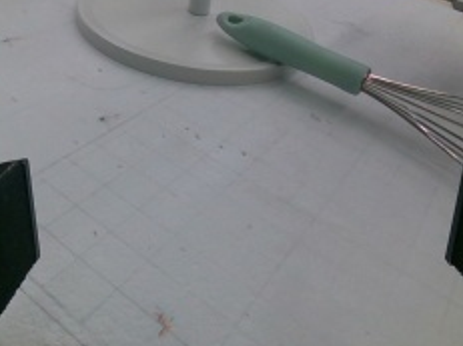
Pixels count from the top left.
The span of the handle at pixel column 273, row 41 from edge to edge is 0.023 meters.
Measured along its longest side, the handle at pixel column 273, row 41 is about 0.123 meters.
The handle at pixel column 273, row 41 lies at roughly 0.325 meters from the camera.
